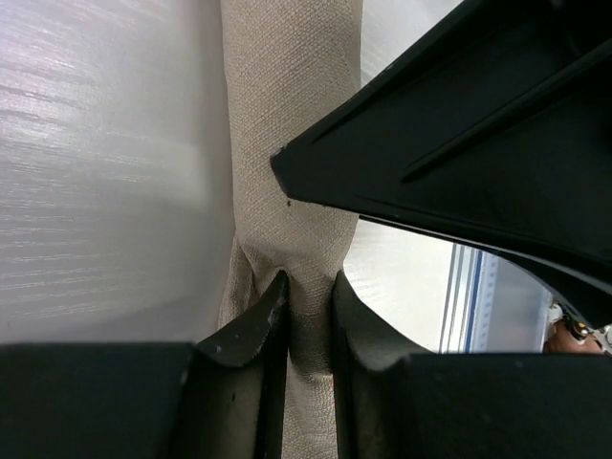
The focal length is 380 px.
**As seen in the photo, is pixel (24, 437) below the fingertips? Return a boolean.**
True

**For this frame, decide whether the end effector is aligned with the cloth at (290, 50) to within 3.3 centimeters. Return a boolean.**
False

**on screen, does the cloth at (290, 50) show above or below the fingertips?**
Above

